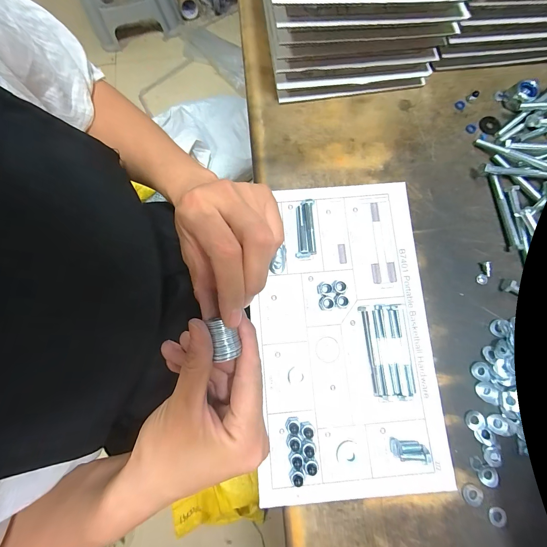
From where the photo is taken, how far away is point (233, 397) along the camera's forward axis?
0.161 metres

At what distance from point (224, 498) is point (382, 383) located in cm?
70.7

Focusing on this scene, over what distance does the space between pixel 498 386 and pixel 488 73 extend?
1.549 ft

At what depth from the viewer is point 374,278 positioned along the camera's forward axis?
348mm

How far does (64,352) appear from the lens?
0.192m

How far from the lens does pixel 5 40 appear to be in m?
0.191

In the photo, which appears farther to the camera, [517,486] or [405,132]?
[405,132]

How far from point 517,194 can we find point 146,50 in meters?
1.702

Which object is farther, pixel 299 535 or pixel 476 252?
pixel 476 252

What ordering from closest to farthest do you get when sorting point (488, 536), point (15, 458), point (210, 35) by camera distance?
point (15, 458) → point (488, 536) → point (210, 35)

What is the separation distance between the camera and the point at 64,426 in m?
0.192

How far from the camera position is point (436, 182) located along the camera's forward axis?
0.376m

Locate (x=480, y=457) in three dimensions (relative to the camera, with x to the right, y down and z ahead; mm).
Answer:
(245, 218, 311)

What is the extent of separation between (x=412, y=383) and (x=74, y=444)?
341 mm

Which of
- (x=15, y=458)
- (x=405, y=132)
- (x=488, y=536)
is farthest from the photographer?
(x=405, y=132)

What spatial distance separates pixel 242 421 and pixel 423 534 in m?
0.314

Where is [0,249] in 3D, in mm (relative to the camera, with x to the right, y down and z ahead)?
(-166, -15, 159)

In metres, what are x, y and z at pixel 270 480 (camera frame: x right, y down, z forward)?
(-0.004, 0.238, 0.302)

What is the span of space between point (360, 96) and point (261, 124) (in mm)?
159

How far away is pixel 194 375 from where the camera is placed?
0.156 metres

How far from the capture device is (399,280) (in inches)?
13.65

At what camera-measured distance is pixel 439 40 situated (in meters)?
0.334

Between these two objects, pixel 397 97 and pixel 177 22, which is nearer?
pixel 397 97
